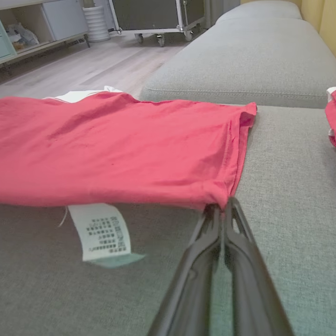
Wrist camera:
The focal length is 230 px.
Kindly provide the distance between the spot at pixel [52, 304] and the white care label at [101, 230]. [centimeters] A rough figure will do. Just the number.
6

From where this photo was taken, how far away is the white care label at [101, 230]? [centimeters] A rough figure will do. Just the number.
17

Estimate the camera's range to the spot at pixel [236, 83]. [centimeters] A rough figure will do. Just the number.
53

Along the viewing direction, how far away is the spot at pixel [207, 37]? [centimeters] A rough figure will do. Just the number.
89

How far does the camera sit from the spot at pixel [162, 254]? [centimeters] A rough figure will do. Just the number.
17

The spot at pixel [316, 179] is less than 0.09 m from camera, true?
nope

